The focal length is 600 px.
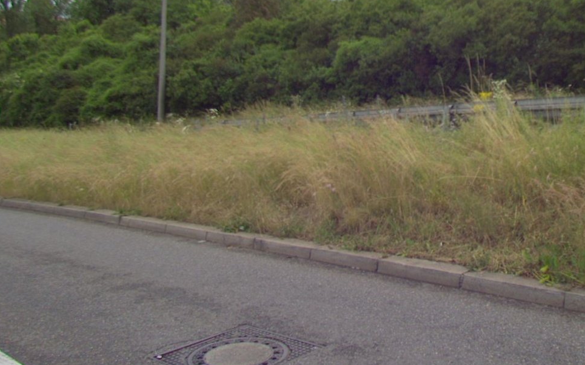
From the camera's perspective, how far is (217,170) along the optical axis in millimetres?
10026

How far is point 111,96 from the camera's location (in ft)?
141

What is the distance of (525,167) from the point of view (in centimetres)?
662

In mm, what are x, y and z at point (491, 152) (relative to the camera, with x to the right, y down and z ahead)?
(2346, -330, 6869)

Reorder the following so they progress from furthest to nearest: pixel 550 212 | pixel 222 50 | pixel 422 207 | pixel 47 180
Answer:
1. pixel 222 50
2. pixel 47 180
3. pixel 422 207
4. pixel 550 212

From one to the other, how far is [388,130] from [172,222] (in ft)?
11.6

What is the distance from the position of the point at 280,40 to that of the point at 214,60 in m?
4.14

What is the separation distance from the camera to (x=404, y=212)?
703cm

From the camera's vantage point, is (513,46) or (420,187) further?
(513,46)

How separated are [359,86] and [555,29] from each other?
34.1ft

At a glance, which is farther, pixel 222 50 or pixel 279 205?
pixel 222 50

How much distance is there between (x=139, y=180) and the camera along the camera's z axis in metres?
11.3

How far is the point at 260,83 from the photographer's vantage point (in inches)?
1361

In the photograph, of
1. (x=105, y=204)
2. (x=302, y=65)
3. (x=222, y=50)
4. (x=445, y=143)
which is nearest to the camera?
(x=445, y=143)

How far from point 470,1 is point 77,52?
110 ft

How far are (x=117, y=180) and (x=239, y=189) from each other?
9.30ft

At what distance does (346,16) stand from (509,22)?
1209 cm

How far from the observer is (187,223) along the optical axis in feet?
30.2

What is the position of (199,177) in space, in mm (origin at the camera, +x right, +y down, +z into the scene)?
(-1476, -103, 10243)

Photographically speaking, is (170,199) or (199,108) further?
(199,108)

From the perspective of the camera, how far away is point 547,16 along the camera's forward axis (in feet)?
76.1

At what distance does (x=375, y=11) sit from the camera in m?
33.5

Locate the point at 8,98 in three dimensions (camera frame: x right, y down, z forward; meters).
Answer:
(-22.67, -6.77, 52.87)
